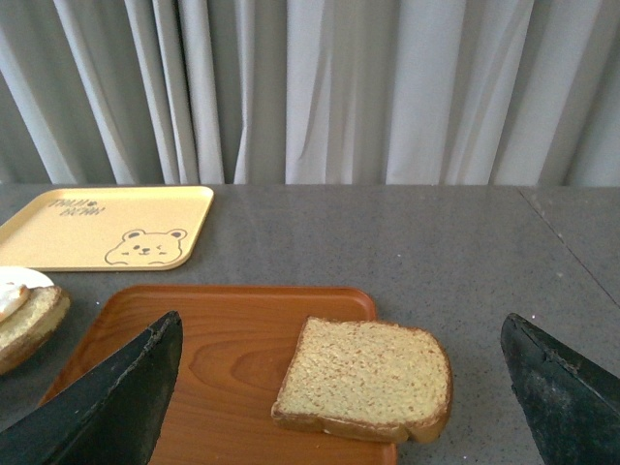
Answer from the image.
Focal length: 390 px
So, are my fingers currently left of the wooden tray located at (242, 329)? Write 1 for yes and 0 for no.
0
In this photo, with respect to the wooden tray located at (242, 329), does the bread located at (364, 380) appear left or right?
right
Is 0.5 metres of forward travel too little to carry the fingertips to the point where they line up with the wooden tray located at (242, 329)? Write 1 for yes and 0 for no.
0
